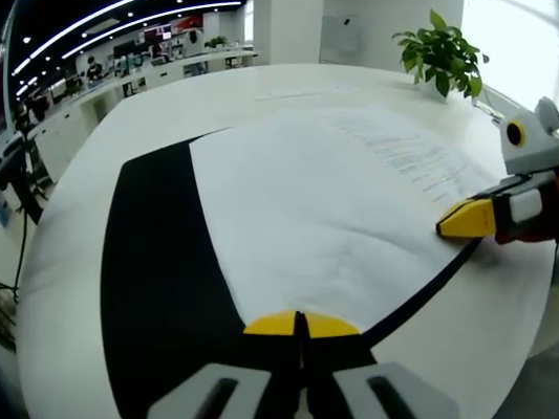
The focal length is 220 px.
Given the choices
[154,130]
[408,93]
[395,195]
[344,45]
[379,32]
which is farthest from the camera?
[344,45]

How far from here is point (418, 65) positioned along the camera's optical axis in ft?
1.815

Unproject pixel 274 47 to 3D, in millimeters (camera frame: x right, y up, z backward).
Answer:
(-113, 1986, -2185)

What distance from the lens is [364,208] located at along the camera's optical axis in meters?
0.177

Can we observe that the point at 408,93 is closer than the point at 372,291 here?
No

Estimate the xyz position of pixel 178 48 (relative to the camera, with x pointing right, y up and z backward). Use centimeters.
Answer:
(-214.1, 324.5, -326.5)

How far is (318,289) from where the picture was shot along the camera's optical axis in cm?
13.0

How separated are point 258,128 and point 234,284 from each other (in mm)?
235

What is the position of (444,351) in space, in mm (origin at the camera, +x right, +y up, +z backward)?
(104, -93, -90)

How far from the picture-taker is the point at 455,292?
0.389 ft

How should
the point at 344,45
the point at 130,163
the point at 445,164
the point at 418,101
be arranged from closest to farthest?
the point at 445,164, the point at 130,163, the point at 418,101, the point at 344,45

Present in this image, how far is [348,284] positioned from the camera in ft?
0.427

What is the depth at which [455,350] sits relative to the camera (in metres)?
0.088

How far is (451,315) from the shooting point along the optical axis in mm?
107

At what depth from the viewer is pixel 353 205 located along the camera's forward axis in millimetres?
180

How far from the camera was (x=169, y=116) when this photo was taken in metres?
0.394

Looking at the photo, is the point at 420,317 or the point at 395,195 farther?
the point at 395,195

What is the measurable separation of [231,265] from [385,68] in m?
3.086

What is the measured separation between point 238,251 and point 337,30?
368.6cm

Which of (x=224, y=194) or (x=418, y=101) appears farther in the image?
(x=418, y=101)

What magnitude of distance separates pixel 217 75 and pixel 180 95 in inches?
10.91

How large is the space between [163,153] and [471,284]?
14.96 inches

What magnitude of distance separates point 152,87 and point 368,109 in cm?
216.4
